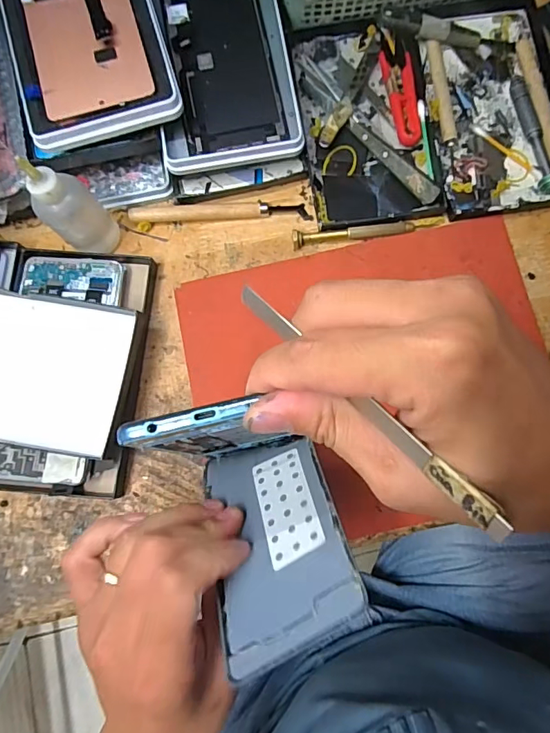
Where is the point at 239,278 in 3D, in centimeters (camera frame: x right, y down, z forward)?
(-2.7, -6.7, 36.3)

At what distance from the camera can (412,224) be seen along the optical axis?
354mm

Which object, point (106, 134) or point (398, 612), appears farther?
point (398, 612)

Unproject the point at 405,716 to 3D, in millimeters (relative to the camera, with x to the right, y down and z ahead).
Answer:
(81, 216, 301)

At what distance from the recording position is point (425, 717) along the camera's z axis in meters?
0.29

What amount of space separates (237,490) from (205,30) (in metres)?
0.33

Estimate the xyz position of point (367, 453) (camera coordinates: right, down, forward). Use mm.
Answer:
(33, 31, 170)

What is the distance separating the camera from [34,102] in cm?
31.4

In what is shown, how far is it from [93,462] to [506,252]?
0.33 meters

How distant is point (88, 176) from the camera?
1.199ft

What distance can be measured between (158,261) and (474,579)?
38.3 cm

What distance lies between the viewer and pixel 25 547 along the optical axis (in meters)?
0.35

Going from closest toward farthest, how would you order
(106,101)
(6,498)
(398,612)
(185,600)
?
(185,600) → (106,101) → (6,498) → (398,612)

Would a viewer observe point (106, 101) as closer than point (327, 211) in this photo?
Yes

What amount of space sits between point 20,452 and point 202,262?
184 millimetres

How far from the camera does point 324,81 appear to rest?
1.229ft

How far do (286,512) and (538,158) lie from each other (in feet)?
1.05

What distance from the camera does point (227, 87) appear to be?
350 millimetres

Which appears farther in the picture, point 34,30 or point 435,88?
point 435,88

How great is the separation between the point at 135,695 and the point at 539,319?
0.33 m

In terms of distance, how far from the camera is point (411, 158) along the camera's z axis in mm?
360

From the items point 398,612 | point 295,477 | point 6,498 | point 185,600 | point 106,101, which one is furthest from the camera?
point 398,612

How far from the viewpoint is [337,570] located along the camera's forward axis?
21.7cm
